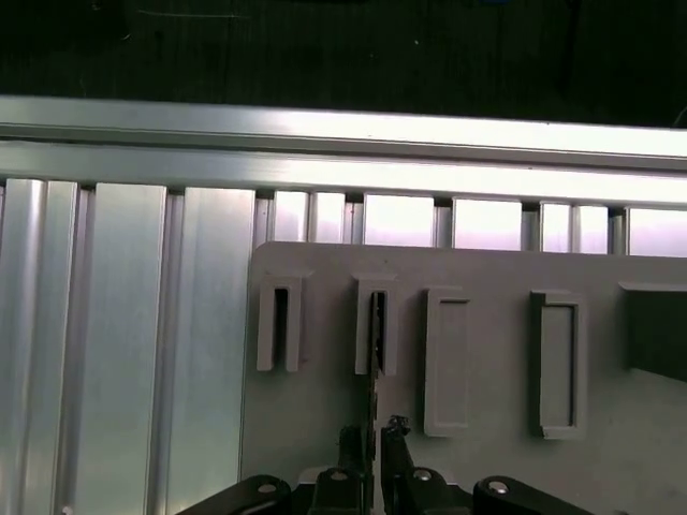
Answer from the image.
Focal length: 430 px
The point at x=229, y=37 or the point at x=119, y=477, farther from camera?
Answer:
the point at x=229, y=37
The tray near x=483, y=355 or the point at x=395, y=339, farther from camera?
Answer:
the tray near x=483, y=355
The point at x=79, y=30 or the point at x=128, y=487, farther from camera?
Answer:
the point at x=79, y=30
